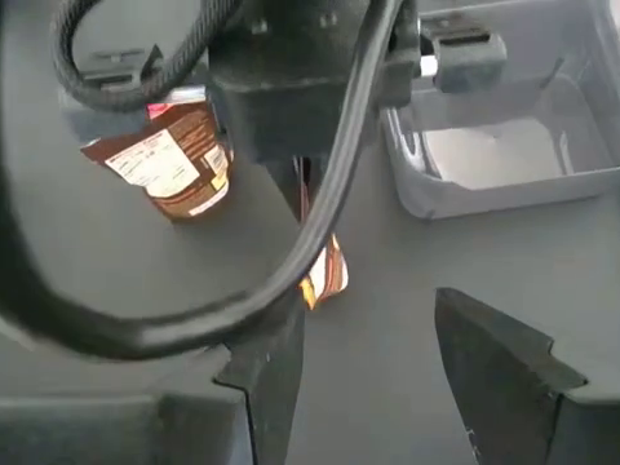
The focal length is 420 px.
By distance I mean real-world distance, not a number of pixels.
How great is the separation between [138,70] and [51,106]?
0.993 ft

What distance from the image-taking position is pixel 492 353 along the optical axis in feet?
0.248

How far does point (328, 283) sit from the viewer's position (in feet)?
0.922

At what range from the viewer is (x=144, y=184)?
0.286 metres

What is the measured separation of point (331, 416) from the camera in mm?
290

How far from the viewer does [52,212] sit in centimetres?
36.6

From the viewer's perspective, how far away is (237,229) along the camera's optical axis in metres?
0.347

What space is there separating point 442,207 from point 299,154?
19.3 centimetres

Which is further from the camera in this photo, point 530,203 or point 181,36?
point 181,36

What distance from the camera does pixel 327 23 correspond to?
12.7 centimetres

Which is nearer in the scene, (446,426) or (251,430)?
(251,430)

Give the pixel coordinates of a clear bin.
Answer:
[535,116]

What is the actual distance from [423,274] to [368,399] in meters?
0.101

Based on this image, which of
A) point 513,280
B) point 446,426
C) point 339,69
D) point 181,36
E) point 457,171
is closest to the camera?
point 339,69

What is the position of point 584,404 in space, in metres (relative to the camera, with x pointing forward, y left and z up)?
(0.054, -0.037, -0.023)

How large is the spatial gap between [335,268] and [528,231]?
0.541ft

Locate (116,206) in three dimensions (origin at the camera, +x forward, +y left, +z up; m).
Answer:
(0.364, 0.163, 0.022)

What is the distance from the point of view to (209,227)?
349mm
